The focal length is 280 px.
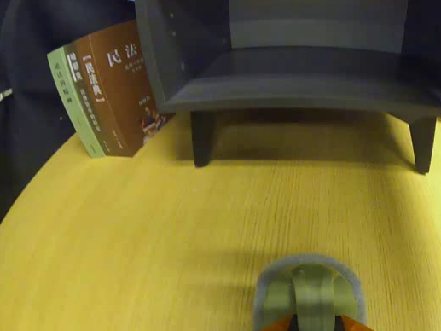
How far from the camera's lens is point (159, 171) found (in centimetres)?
44.0

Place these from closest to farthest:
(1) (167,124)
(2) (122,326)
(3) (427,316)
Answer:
(3) (427,316) < (2) (122,326) < (1) (167,124)

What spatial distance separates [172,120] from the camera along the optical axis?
0.582 meters

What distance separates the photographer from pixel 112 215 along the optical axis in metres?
0.385

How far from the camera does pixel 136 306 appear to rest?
0.259m

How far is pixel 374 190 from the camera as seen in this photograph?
305 millimetres

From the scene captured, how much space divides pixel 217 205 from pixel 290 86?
0.185 meters

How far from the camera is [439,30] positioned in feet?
0.756

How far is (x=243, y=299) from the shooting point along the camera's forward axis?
9.32 inches

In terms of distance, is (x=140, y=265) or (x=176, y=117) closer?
(x=140, y=265)

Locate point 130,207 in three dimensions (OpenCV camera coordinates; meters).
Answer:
(-0.133, 0.061, 0.389)

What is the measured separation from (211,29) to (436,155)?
437 mm

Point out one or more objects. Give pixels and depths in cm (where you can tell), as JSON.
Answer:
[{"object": "clear glass", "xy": [310, 297]}, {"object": "cabinet", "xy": [304, 16], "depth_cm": 45.6}]

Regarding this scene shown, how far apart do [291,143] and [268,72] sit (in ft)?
0.436

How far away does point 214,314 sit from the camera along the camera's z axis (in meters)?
0.232

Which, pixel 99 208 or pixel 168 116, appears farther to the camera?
pixel 168 116

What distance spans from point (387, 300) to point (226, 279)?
0.159 meters

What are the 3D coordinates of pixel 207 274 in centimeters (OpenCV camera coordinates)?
(-1.9, 12.6, 27.0)
